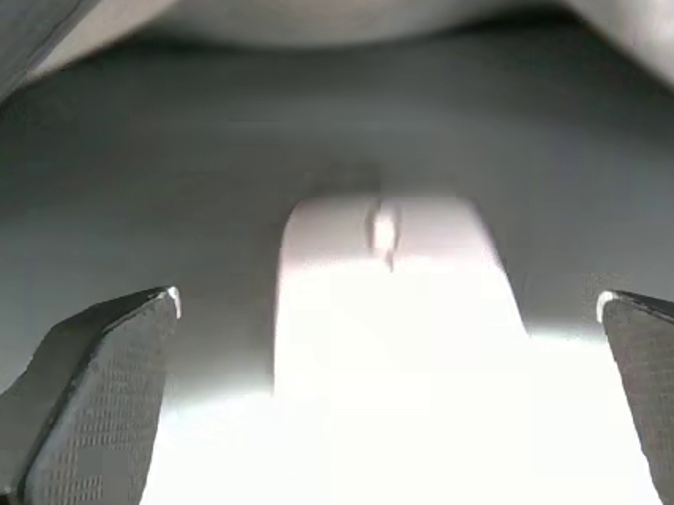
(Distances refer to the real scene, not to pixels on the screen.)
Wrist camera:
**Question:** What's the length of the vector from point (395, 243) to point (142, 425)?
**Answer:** 10.4 cm

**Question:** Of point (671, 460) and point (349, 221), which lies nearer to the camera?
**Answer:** point (671, 460)

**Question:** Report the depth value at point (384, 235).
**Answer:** 17.9 cm

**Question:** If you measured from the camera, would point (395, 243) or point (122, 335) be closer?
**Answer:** point (122, 335)

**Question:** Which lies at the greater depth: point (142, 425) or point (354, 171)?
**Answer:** point (354, 171)

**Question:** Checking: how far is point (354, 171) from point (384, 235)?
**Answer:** 6.2 cm

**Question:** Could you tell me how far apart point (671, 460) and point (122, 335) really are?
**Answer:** 7.9 cm

